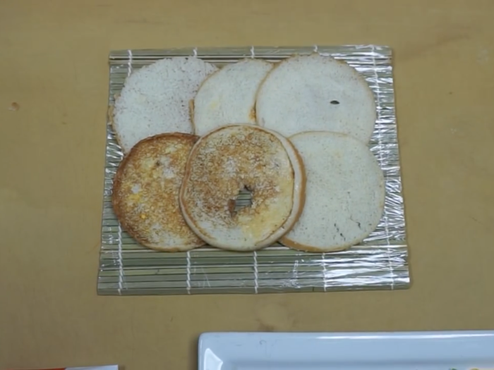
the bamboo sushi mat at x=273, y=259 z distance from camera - 24.2 inches
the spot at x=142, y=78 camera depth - 26.0 inches
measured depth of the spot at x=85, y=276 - 24.5 inches
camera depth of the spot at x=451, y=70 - 26.8 inches
